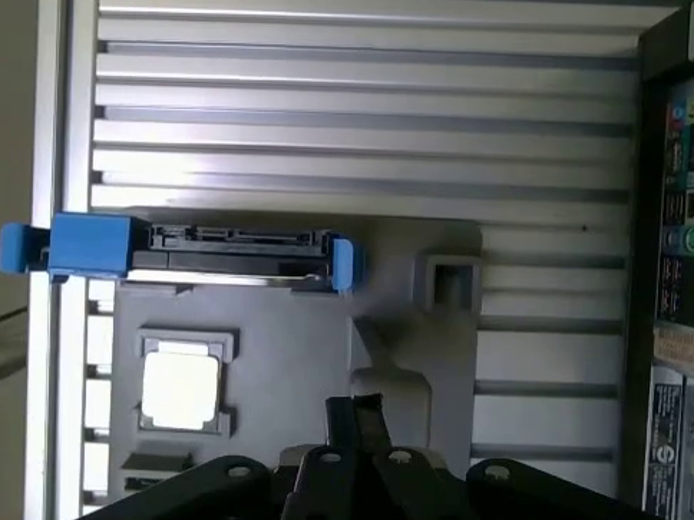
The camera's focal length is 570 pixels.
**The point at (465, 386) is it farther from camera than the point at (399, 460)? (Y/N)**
Y

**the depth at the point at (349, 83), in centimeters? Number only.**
34.6

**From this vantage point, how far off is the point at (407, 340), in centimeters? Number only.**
34.4

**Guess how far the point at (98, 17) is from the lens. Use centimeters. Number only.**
34.0

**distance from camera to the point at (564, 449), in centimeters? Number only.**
35.6

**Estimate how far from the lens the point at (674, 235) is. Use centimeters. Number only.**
32.9

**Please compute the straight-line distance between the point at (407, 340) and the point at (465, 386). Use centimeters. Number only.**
4.4

